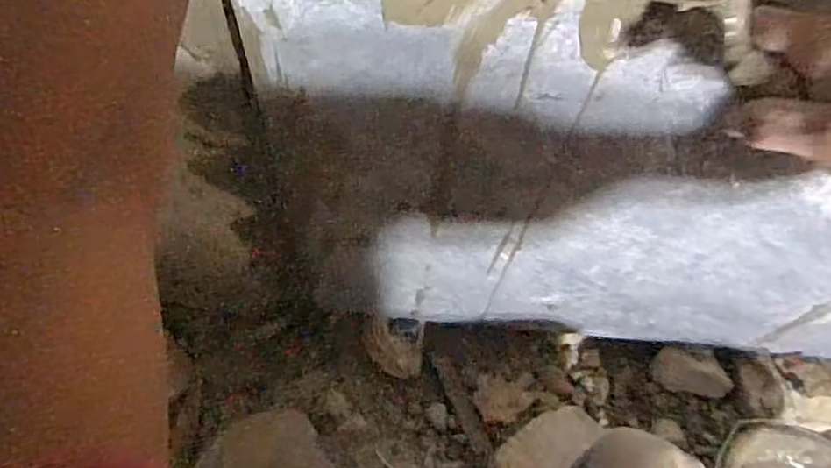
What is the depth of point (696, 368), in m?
0.895
